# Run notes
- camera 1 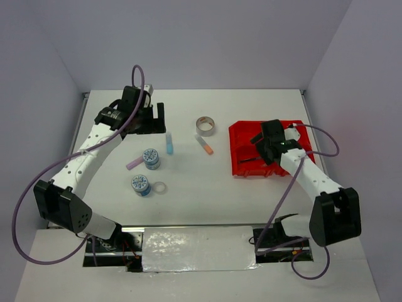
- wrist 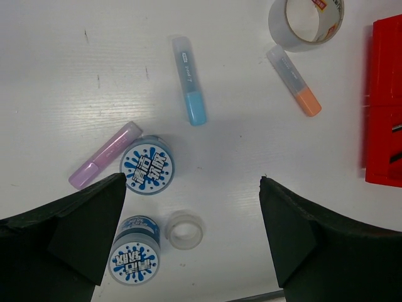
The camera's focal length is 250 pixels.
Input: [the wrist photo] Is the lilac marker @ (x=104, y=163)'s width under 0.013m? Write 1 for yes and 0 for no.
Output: 0
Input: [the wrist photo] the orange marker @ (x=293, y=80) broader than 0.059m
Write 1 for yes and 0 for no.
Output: 0
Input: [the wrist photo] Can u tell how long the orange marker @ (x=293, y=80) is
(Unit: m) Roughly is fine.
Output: Roughly 0.12m
